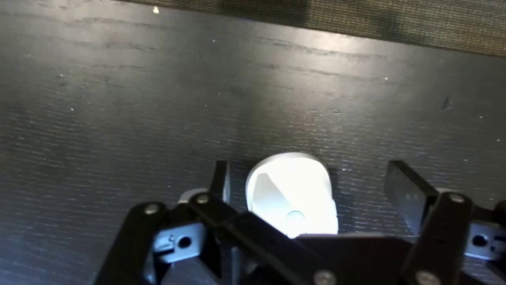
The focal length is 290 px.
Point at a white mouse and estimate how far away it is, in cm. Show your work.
Position in the image: (289, 188)
Opposite edges: (246, 199), (331, 191)
Size in the image = √((331 − 246)² + (199 − 191)²) = 85 px
Real size ≈ 6.2 cm
Depth = focal length × real size / size in the image = 290 × 6.2 / 85 = 21.2 cm
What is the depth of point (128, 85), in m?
0.216
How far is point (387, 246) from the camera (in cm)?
9.2
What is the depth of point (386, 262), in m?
0.085
